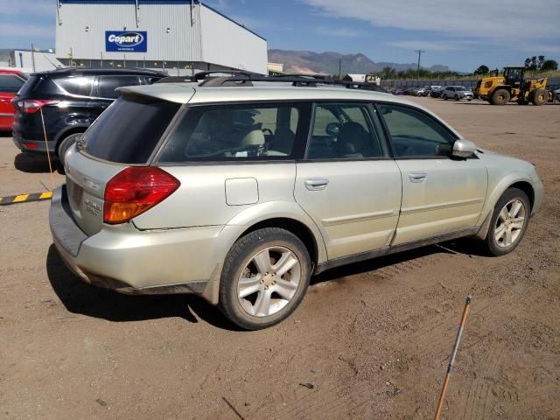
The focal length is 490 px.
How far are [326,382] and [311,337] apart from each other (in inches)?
20.2

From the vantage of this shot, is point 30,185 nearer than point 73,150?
No

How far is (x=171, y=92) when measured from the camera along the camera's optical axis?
10.5ft

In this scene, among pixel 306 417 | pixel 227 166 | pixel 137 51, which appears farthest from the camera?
pixel 137 51

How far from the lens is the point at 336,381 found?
294 cm

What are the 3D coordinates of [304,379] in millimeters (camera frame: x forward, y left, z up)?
(2953, -146, -1030)

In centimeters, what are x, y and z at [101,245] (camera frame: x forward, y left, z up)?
(291, 107, -21)

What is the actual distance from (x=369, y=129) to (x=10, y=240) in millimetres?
3832

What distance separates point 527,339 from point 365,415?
1519 millimetres

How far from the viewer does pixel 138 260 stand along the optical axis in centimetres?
288

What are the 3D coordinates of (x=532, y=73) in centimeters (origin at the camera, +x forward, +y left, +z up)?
(6919, -3597, 1939)

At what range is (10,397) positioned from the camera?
2.69 meters

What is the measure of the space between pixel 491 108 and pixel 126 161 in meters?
33.5

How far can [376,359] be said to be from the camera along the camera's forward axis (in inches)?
124

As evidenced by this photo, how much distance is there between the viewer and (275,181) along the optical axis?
326cm

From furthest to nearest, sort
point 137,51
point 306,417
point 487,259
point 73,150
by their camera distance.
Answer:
point 137,51 → point 487,259 → point 73,150 → point 306,417

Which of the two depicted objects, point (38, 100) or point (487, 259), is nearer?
point (487, 259)

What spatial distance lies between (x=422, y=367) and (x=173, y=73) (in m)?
42.8

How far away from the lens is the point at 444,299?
4.04m

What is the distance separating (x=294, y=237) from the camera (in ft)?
11.3

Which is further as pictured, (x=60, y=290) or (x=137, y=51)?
(x=137, y=51)

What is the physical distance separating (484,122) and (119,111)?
20177mm

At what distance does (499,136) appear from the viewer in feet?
51.1
